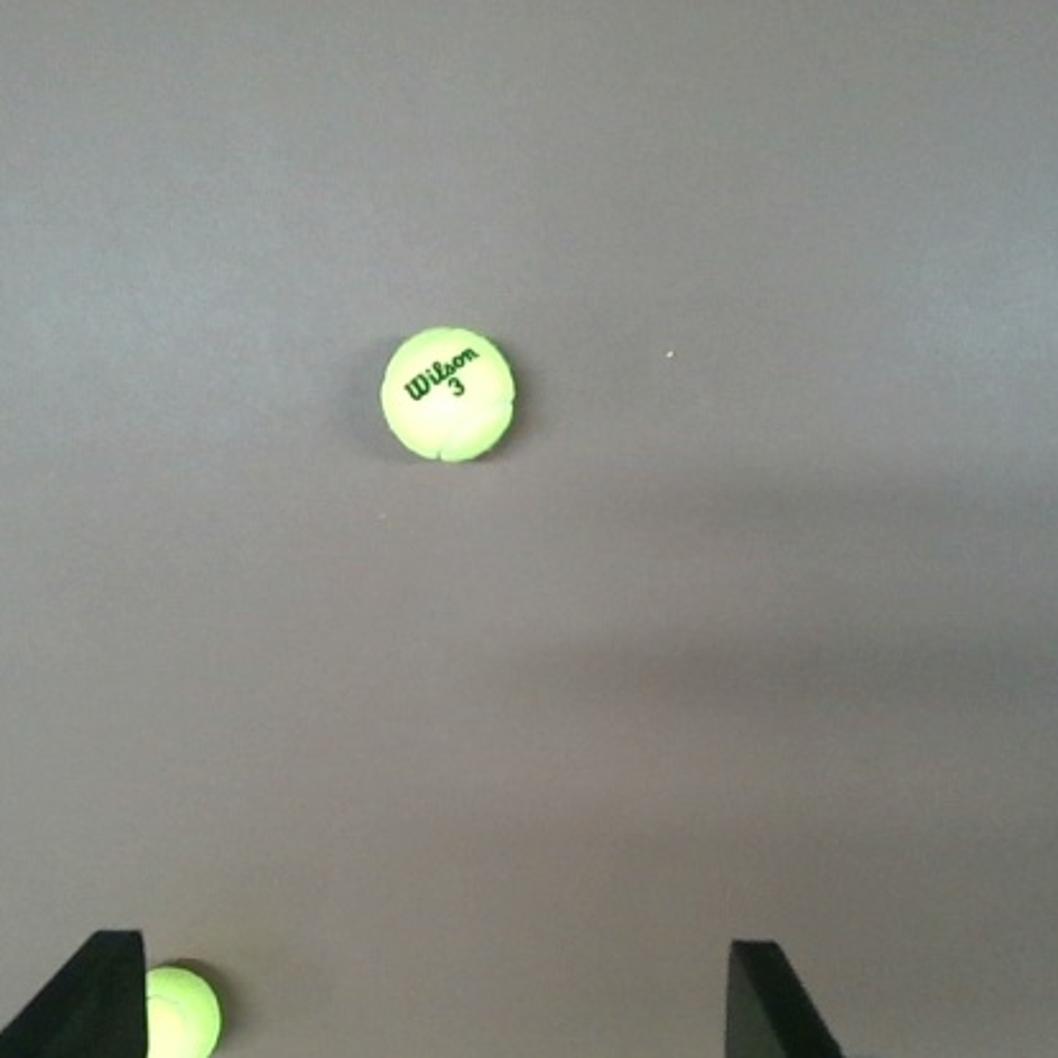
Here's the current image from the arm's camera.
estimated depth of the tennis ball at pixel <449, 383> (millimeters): 489
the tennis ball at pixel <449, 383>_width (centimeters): 6.7
